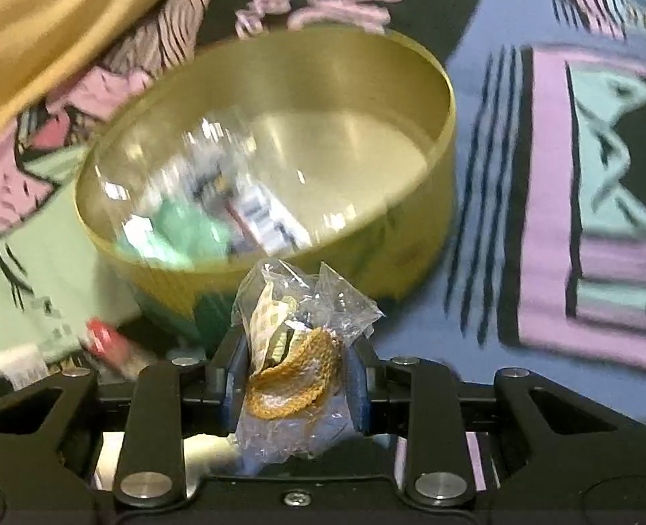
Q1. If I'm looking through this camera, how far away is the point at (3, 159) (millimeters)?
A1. 498mm.

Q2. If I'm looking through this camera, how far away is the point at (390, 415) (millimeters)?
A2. 94mm.

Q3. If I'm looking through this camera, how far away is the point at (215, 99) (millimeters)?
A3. 433mm.

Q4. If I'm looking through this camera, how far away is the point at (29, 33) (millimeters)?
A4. 508mm.

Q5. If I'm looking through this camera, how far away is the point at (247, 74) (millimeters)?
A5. 427mm.

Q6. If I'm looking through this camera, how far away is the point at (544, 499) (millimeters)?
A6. 53mm.

